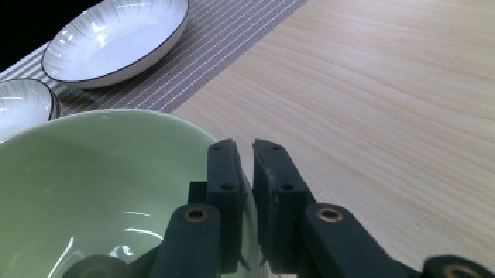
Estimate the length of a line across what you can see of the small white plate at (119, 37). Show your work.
Physical size ~ 17.5 cm
Edges: (46, 74), (188, 3)
Size in pixels = sqrt((188 - 46)**2 + (74 - 3)**2) = 159 px
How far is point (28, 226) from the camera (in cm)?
17.2
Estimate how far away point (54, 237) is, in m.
0.178
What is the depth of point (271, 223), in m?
0.080
